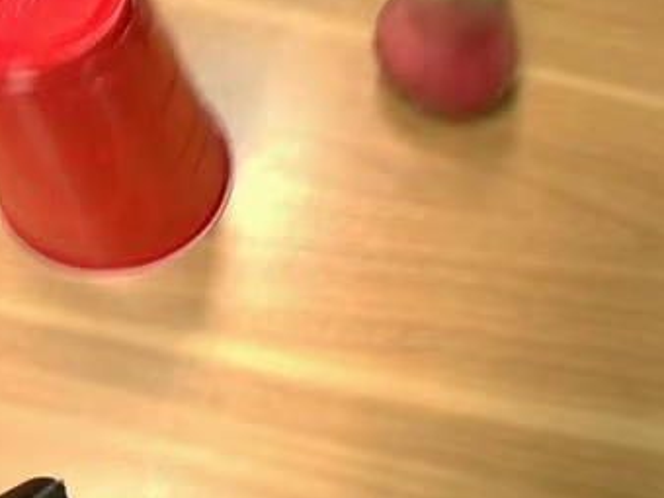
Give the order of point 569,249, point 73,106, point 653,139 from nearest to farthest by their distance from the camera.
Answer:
point 73,106
point 569,249
point 653,139

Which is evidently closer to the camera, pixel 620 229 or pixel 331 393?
pixel 331 393

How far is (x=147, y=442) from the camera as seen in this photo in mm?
290

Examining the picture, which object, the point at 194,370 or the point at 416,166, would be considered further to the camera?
the point at 416,166

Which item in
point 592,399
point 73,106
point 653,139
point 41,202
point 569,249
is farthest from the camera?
point 653,139

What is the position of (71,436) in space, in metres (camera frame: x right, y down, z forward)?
(-0.094, 0.069, 0.291)

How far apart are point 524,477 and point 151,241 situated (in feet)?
0.558

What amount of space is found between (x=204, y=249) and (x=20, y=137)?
0.305 feet

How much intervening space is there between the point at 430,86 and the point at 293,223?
82 mm

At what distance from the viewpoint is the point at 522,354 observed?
0.304 metres

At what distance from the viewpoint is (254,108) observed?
0.346 metres

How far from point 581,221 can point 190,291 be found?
16.9 centimetres

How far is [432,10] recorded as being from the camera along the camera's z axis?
296mm

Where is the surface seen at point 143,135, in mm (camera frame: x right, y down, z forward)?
(-61, -37, 260)

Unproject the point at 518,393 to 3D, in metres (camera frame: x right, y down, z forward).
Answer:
(0.075, 0.058, 0.298)

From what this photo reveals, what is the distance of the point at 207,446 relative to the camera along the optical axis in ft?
0.951

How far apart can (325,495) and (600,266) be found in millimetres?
149

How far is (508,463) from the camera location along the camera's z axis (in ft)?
0.943

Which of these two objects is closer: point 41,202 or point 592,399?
point 41,202

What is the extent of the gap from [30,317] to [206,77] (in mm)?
127

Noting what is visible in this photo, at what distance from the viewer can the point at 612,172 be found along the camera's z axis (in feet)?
1.109

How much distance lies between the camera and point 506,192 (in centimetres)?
33.3

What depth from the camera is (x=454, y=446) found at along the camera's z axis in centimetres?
29.0
